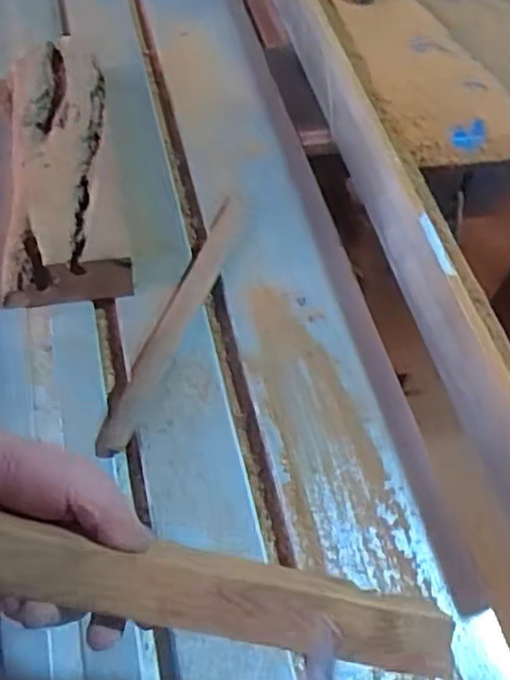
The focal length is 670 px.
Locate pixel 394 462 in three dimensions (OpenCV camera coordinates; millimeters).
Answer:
(123, 109, 599)

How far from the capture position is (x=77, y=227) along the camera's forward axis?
2.102 ft

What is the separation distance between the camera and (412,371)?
5.085ft

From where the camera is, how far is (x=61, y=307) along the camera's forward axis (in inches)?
25.23

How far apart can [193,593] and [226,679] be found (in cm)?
16.0

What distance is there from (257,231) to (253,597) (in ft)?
1.479

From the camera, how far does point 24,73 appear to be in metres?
0.774

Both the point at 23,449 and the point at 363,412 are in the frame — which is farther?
the point at 363,412

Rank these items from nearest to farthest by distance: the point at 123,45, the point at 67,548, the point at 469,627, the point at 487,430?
the point at 67,548 < the point at 469,627 < the point at 487,430 < the point at 123,45

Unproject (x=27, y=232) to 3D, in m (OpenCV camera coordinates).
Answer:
(-0.217, -0.102, 0.636)

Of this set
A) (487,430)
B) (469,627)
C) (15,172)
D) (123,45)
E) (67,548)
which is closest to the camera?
(67,548)

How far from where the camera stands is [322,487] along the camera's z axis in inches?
22.37

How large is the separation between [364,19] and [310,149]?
19.9 cm

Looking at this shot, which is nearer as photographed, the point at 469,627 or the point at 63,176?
the point at 469,627

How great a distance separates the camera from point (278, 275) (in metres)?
0.695

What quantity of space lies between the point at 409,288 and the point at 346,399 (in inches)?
6.08

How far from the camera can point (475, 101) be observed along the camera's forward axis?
2.765 feet

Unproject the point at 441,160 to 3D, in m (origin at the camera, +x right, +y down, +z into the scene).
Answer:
(0.208, -0.200, 0.779)

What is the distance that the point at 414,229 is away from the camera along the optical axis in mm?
669

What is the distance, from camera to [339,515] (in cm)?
55.3

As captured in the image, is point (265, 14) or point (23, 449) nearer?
point (23, 449)

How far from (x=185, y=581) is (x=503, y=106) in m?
0.710

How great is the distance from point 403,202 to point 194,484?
34.5cm
